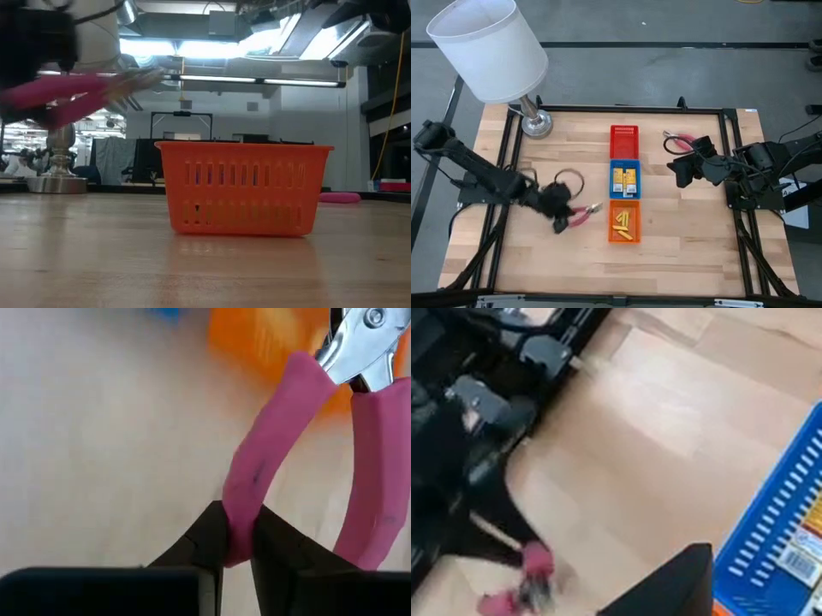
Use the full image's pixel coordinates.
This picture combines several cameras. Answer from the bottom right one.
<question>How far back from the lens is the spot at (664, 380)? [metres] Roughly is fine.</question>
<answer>Its depth is about 0.59 m.</answer>
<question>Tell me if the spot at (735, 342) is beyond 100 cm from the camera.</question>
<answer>no</answer>
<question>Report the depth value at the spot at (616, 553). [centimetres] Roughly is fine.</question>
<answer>About 54 cm.</answer>
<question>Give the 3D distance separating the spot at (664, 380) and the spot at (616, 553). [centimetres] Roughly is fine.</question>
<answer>18 cm</answer>
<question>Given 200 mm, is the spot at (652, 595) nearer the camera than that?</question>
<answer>yes</answer>
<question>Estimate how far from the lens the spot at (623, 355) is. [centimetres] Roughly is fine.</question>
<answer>Depth: 66 cm.</answer>
